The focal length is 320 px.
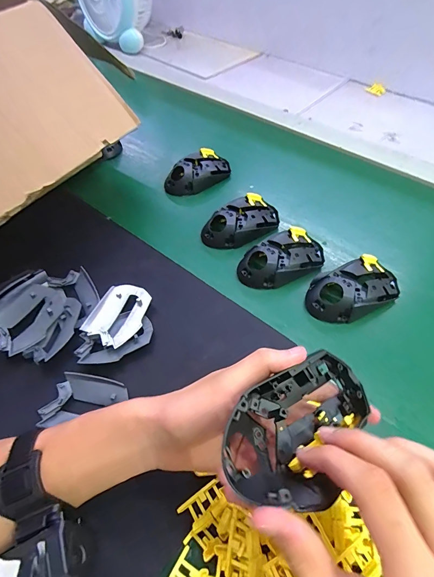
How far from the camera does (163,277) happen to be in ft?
1.344

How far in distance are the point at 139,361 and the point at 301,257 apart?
9.17 inches

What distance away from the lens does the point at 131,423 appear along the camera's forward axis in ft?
0.758

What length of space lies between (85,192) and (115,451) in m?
0.432

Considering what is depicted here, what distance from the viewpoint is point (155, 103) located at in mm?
780

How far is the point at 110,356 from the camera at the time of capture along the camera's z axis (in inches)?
13.45

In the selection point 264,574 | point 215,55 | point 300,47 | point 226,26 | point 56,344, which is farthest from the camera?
point 226,26

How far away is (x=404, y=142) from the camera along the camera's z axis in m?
0.615

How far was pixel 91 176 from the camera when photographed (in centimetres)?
55.4

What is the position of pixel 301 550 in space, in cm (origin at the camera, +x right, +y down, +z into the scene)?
(4.2, 13.0, 15.5)

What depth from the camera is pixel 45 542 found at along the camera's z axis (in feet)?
0.700

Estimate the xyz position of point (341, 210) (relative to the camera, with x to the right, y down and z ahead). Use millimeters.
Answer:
(237, -149, 609)

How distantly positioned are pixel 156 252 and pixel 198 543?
319mm

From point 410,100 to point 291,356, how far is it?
2.581 feet

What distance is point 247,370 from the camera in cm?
21.3

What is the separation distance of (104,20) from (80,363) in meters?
1.095

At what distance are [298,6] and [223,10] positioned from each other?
0.893ft

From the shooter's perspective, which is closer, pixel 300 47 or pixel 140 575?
pixel 140 575

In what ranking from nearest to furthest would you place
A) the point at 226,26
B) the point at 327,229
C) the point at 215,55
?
the point at 327,229 → the point at 215,55 → the point at 226,26

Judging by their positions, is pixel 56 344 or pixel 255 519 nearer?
pixel 255 519

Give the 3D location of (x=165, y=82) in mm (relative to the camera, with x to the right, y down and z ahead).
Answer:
(-128, -515, 813)

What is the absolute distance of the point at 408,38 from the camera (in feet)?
2.266
